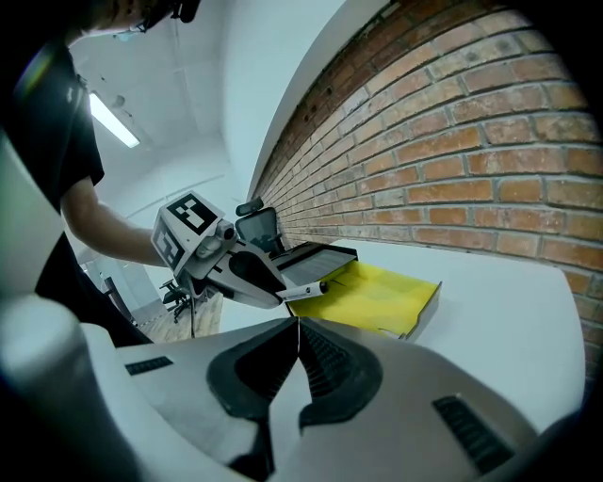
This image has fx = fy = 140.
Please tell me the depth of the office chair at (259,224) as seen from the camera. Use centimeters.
151.3 cm, roughly.
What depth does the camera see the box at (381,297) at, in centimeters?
25.0 cm from the camera.
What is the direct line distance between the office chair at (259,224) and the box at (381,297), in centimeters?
approx 144.6 cm
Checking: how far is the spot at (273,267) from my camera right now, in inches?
Depth: 8.7 in.
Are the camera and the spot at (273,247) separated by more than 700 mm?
Yes.
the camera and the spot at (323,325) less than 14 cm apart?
Yes.
